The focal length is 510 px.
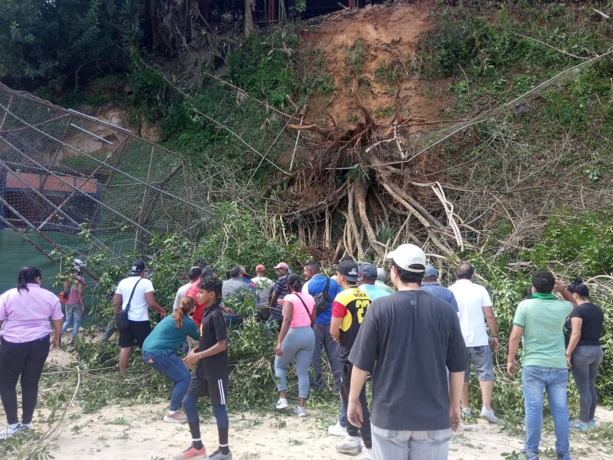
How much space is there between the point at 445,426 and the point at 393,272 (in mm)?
831

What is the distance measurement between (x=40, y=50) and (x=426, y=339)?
15870 mm

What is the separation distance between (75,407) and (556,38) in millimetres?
14662

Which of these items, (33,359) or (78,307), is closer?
(33,359)

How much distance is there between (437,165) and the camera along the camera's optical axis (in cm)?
1240

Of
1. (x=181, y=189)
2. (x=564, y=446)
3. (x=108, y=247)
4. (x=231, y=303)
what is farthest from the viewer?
(x=181, y=189)

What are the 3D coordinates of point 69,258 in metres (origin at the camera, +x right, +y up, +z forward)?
(-3.36, -0.40, 7.23)

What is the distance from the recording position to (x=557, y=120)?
12.7 metres

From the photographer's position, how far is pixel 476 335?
5194mm

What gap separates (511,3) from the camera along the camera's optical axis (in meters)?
15.2

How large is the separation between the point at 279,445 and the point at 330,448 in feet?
1.51

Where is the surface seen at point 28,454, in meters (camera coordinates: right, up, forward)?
(-2.25, -1.82, 4.13)

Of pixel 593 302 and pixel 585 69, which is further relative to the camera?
pixel 585 69

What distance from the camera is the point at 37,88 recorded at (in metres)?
15.7

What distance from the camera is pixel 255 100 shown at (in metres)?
14.8

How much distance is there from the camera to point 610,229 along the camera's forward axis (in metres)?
7.59

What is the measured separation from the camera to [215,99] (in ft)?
50.7

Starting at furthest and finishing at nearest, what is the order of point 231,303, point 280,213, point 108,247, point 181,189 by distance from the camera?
point 280,213 > point 181,189 > point 108,247 > point 231,303

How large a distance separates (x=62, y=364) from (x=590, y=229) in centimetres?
785

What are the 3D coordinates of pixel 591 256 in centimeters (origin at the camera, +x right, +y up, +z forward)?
(401, -38, 721)

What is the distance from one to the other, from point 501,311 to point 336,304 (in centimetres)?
304

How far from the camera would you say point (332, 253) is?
11064 mm

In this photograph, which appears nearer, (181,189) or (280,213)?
(181,189)
